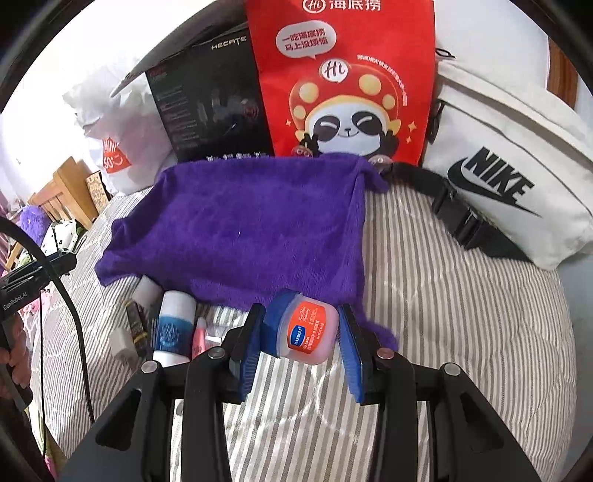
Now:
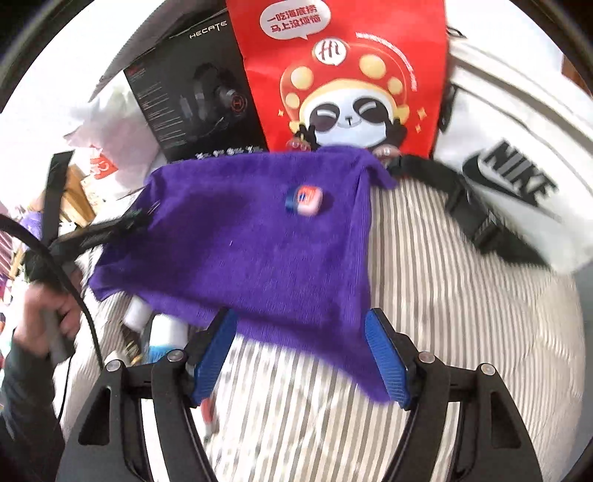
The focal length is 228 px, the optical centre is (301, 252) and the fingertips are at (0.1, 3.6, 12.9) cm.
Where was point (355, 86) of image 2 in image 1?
[355, 101]
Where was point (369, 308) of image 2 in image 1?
[362, 289]
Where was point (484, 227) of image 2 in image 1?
[466, 221]
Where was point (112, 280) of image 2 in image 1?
[122, 264]
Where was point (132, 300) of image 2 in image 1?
[141, 281]
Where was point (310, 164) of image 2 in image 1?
[313, 167]
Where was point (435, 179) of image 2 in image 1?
[423, 184]
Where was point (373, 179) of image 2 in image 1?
[368, 182]
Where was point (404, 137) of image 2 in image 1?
[396, 148]
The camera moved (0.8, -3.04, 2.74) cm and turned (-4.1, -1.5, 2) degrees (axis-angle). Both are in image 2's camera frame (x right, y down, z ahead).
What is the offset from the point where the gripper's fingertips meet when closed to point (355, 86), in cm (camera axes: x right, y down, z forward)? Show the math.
Same point in image 1: (355, 101)
Lens distortion: too large to triangulate
Depth by eye ≈ 19.7 cm
Right of the camera ≈ 6.0 cm
Down from the camera ≈ -18.2 cm
From the fingertips = (right, down, depth) - fingertips = (6.0, -18.2, 19.7) - (0.1, 3.6, 12.9) = (5.9, -21.8, 6.8) cm
Between the fingers? no
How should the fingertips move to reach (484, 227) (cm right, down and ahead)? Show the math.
Same point in image 1: (466, 221)
Lens distortion: significant, but it mostly cancels in the depth
Without the rotation = (466, 221) rotated by (4.1, 1.5, -2) degrees = (476, 197)
Disparity in y = 197 - 227 = -30 px
Pixels from centre = 197 - 252 = -55 px
Depth = (focal length * move down - pixels from centre * move ahead) / disparity = (228 * (-3.04) - (-55) * 2.74) / (-30) = (-693.12 - (-150.7)) / (-30) = -542.42 / (-30) = 18.1 cm
Right of the camera ≈ 19.2 cm
Down from the camera ≈ -2.6 cm
From the fingertips = (right, down, depth) - fingertips = (19.2, -2.6, 18.1) - (0.1, 3.6, 12.9) = (19.1, -6.2, 5.2) cm
Between the fingers? no
